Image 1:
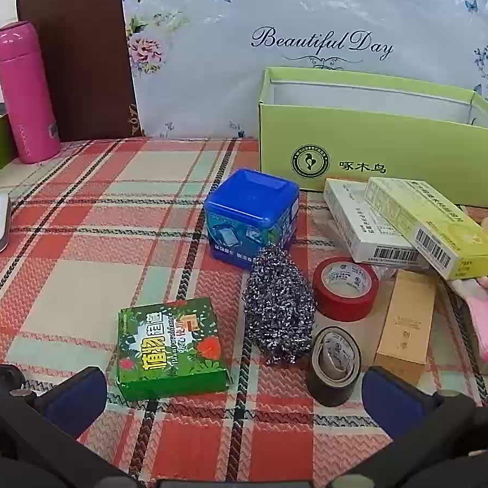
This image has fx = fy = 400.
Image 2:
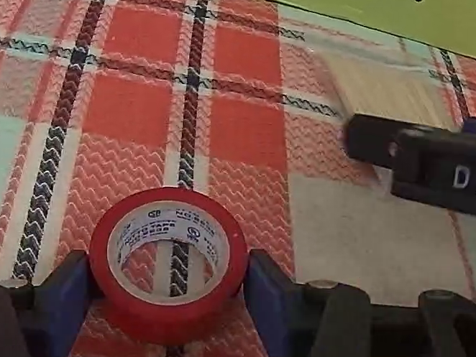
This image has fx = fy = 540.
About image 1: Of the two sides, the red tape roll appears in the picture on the right.
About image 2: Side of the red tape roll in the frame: left.
